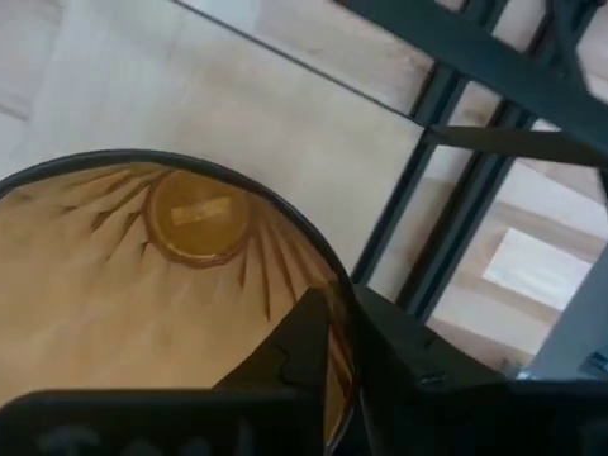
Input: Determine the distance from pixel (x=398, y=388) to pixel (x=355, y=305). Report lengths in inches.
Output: 1.1 in.
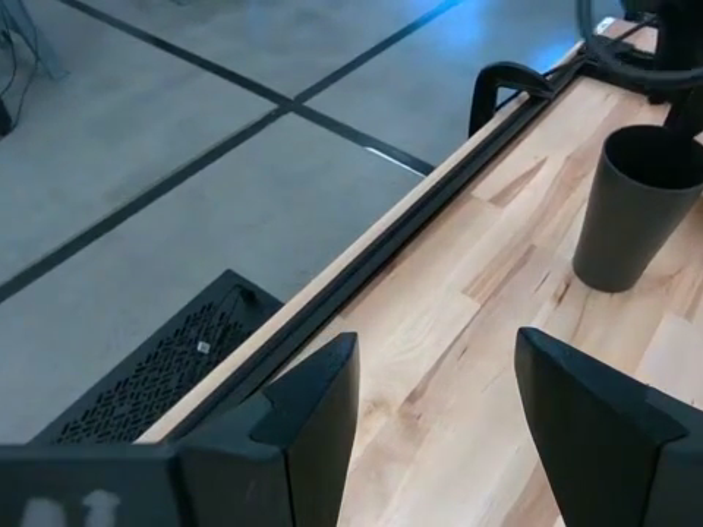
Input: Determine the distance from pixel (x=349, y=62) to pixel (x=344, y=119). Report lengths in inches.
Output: 19.9 in.
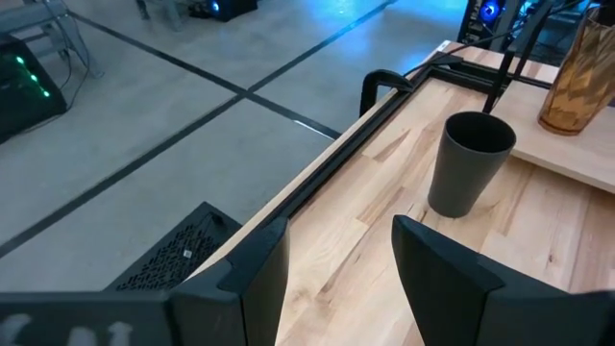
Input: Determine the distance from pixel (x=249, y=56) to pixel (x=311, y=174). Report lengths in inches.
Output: 95.5 in.
